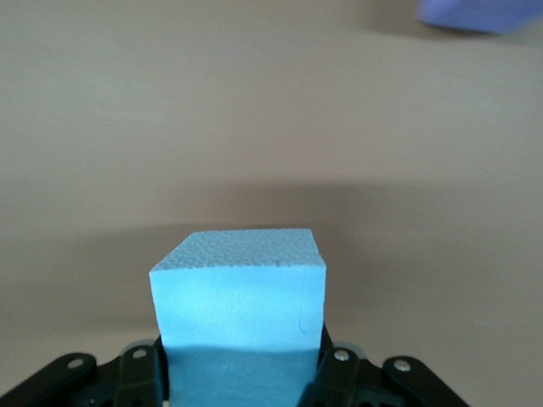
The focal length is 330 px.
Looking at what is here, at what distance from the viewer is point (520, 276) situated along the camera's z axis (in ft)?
0.847

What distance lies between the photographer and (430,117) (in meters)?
0.226

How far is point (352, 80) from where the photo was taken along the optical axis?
0.216m

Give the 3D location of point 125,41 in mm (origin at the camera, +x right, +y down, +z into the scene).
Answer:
(-90, -100, 198)

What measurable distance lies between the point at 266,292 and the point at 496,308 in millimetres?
241

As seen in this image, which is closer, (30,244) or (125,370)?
(125,370)

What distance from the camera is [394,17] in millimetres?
211

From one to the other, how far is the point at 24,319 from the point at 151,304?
3.35 inches

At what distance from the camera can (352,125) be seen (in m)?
0.222

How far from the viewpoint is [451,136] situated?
9.08 inches

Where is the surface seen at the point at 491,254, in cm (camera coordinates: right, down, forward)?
(16.9, 3.9, 25.2)

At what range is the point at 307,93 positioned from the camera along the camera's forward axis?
0.215m

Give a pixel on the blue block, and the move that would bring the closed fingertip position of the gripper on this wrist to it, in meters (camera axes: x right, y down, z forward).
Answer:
(240, 292), offset (-0.001, -0.030, -0.052)

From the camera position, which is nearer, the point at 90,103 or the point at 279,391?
the point at 279,391

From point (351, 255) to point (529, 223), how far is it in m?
0.143

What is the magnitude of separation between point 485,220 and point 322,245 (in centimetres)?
12.7

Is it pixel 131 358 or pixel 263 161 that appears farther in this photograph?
pixel 263 161

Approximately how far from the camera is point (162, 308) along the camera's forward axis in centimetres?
11.3
